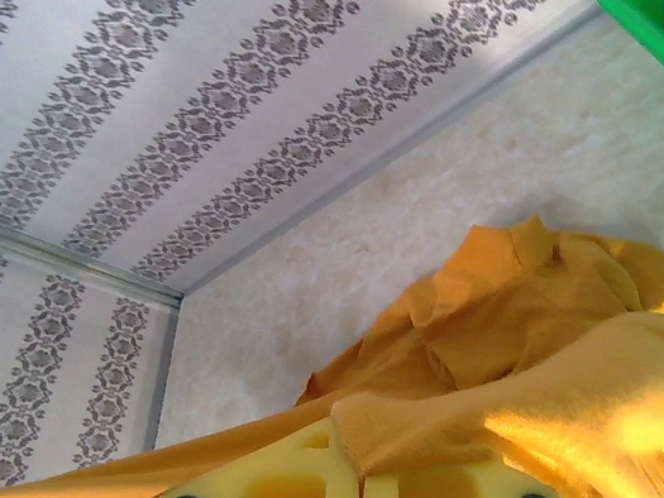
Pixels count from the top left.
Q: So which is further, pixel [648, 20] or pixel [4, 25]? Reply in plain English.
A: Pixel [4, 25], I'd say.
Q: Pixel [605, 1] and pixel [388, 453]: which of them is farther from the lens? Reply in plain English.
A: Pixel [605, 1], I'd say.
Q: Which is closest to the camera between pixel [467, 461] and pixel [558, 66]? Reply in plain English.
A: I'd say pixel [467, 461].
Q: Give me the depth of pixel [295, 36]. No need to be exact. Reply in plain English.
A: That's 578 mm.
